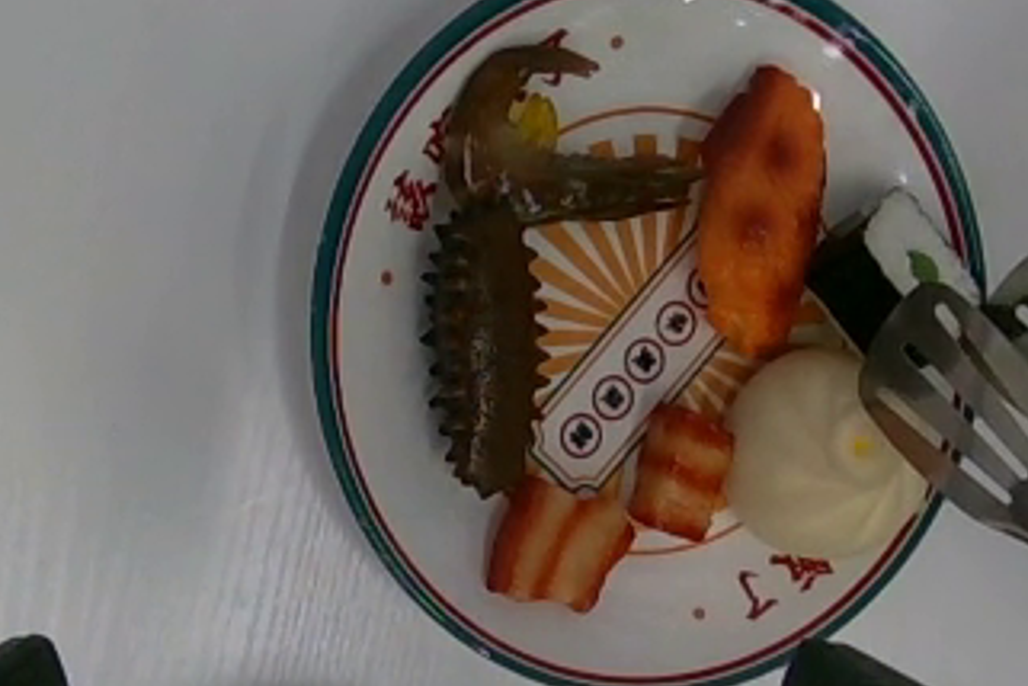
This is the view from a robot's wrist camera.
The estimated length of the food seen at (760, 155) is 3 in.
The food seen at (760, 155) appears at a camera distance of 13 in.
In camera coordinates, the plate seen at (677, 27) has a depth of 13 in.
